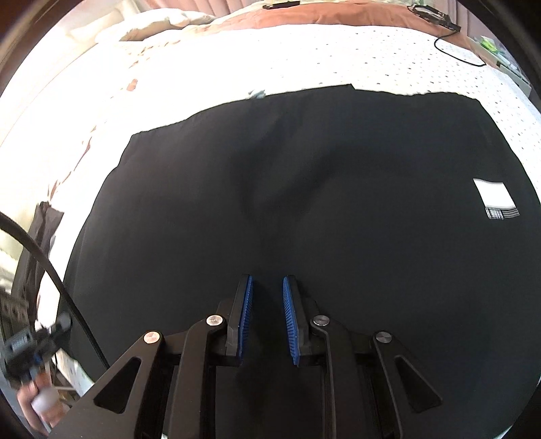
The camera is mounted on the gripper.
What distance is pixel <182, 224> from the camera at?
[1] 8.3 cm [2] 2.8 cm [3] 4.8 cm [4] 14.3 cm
4
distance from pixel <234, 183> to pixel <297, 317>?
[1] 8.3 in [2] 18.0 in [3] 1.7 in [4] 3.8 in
4
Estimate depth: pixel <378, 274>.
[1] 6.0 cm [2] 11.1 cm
2
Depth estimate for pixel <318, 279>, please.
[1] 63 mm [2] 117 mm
2
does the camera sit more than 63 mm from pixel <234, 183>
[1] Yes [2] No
1
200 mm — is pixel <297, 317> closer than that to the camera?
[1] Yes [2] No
1
